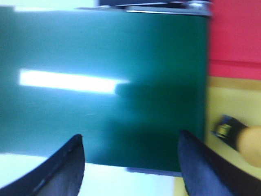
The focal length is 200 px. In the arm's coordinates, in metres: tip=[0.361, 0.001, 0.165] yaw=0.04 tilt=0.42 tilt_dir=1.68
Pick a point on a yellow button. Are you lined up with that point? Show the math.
Yellow button: pixel (245, 139)
Where the gripper would land: (136, 130)
Error right in the image: about 0.100 m
Error up in the image: about -0.008 m
Image right, in the arm's axes = (cos(yaw), sin(yaw)) = (cos(0.04), sin(0.04)) = (0.999, 0.040)
Image up, in the arm's axes = (-sin(yaw), cos(yaw)) = (-0.040, 0.999)
Move = error right * image right + error up * image up = 0.100 * (0.999, 0.040) + (-0.008) * (-0.040, 0.999) = (0.100, -0.004) m
Target = tip + move = (0.361, 0.001) + (0.100, -0.004) = (0.461, -0.003) m
Distance to move = sqrt(0.100^2 + (-0.004)^2) = 0.100 m
Lined up (within 0.02 m)? 0.100 >= 0.02, so no
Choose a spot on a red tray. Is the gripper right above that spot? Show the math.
Red tray: pixel (234, 37)
Where the gripper would land: (136, 130)
Error right in the image: about 0.127 m
Error up in the image: about 0.108 m
Image right, in the arm's axes = (cos(yaw), sin(yaw)) = (cos(0.04), sin(0.04)) = (0.999, 0.040)
Image up, in the arm's axes = (-sin(yaw), cos(yaw)) = (-0.040, 0.999)
Move = error right * image right + error up * image up = 0.127 * (0.999, 0.040) + 0.108 * (-0.040, 0.999) = (0.123, 0.113) m
Target = tip + move = (0.361, 0.001) + (0.123, 0.113) = (0.484, 0.114) m
Distance to move = sqrt(0.123^2 + 0.113^2) = 0.167 m
Lined up (within 0.02 m)? 0.167 >= 0.02, so no
